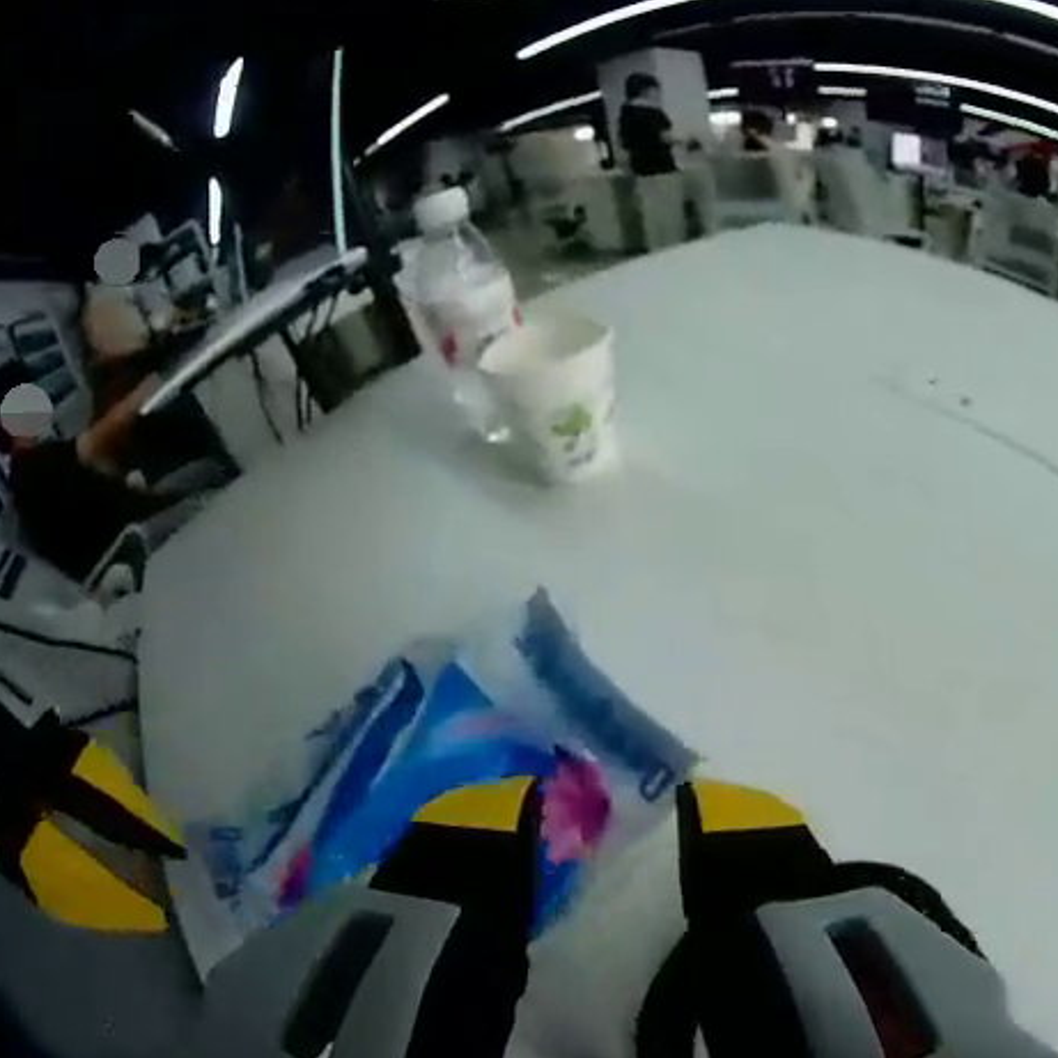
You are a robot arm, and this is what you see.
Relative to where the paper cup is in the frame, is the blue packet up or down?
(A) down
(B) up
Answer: A
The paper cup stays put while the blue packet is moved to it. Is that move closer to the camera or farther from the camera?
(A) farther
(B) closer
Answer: A
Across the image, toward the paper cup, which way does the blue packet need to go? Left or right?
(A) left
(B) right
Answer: B
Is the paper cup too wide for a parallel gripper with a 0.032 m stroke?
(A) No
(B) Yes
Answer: B
